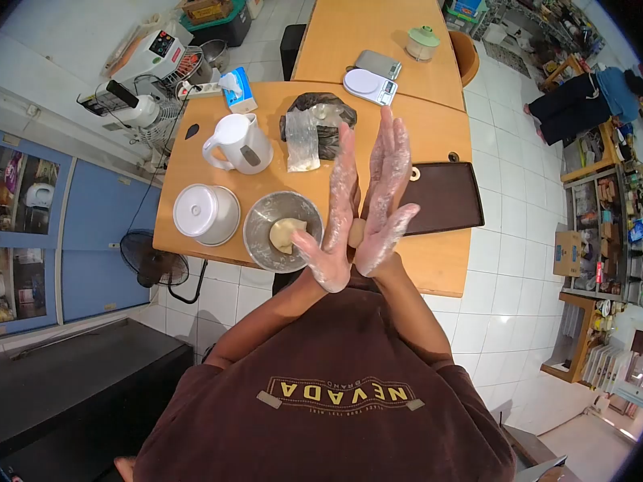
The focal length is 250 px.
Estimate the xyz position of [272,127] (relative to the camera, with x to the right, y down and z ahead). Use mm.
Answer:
(-172, -413, 820)

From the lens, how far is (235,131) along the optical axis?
607 mm

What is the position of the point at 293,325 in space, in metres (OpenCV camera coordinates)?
(-0.041, 0.128, 0.359)

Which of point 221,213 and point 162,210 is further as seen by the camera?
point 162,210

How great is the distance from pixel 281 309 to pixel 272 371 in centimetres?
8.4

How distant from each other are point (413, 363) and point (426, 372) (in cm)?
2.5

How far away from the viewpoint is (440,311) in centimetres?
140.0

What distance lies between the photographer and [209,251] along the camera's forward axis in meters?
0.792

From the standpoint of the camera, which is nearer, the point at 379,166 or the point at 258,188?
the point at 379,166

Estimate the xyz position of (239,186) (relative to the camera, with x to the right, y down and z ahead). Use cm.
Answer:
(-28.5, -19.1, 81.6)

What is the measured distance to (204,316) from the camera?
1.496m

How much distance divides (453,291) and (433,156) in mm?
482

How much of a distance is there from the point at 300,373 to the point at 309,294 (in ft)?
0.333

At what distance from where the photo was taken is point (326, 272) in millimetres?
240

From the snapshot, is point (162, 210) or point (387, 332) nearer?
point (387, 332)

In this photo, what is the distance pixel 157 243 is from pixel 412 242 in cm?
93.0

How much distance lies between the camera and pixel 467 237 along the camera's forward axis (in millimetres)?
744

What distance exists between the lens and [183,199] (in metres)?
0.687

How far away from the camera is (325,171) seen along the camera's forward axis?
80.5cm

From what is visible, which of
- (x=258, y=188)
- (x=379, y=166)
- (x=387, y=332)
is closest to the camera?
(x=379, y=166)

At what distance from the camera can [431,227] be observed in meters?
0.794

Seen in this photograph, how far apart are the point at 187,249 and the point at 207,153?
368 millimetres

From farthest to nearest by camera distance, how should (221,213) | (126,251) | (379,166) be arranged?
1. (126,251)
2. (221,213)
3. (379,166)
